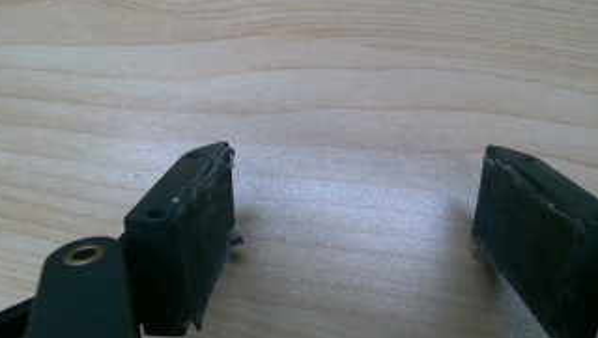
Q1. Is point x=464, y=174 less than 8 in away from where the picture was taken? Yes or no?
A1. yes

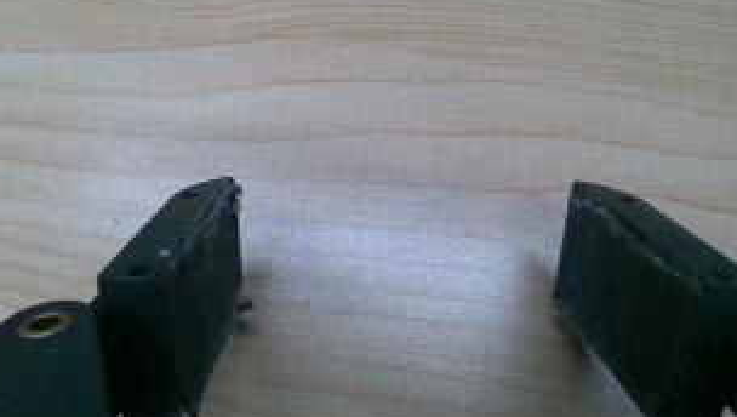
Q2. Is point x=478, y=110 less than 10 in away from where the picture was taken? Yes or no?
A2. yes

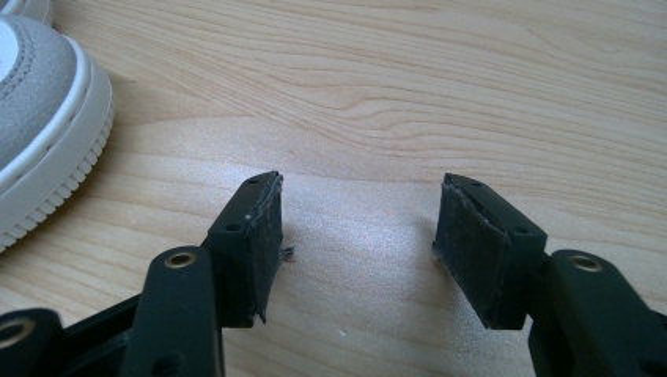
Q3. Is point x=345, y=362 less than 2 in away from where the picture was taken? Yes or no?
A3. no

